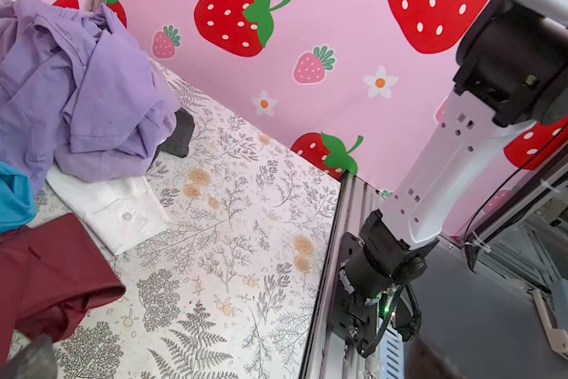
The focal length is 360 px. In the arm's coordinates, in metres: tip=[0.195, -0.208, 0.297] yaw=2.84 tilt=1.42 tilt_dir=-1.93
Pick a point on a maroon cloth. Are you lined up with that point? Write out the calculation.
Maroon cloth: pixel (30, 284)
Going straight down, the gripper lands: below the picture
Error right in the picture ≈ -0.110 m
Error up in the picture ≈ 0.161 m
Picture right, in the arm's axes = (cos(yaw), sin(yaw)) = (cos(2.84), sin(2.84)) = (-0.955, 0.297)
Picture up, in the arm's axes = (-sin(yaw), cos(yaw)) = (-0.297, -0.955)
Move = error right · picture right + error up · picture up = -0.110 · (-0.955, 0.297) + 0.161 · (-0.297, -0.955) = (0.057, -0.186) m
New position = tip + move = (0.195, -0.208) + (0.057, -0.186) = (0.252, -0.394) m
Distance to move = √(0.057² + (-0.186)²) = 0.195 m
Lined up (within 0.02 m)? 0.195 ≥ 0.02, so no
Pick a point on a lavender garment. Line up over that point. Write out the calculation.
Lavender garment: pixel (72, 91)
Going straight down, the gripper lands: below the picture
Error right in the picture ≈ -0.147 m
Error up in the picture ≈ 0.358 m
Picture right, in the arm's axes = (cos(yaw), sin(yaw)) = (cos(2.84), sin(2.84)) = (-0.955, 0.297)
Picture up, in the arm's axes = (-sin(yaw), cos(yaw)) = (-0.297, -0.955)
Move = error right · picture right + error up · picture up = -0.147 · (-0.955, 0.297) + 0.358 · (-0.297, -0.955) = (0.034, -0.386) m
New position = tip + move = (0.195, -0.208) + (0.034, -0.386) = (0.229, -0.594) m
Distance to move = √(0.034² + (-0.386)²) = 0.387 m
Already lined up (within 0.02 m)? 0.387 ≥ 0.02, so no
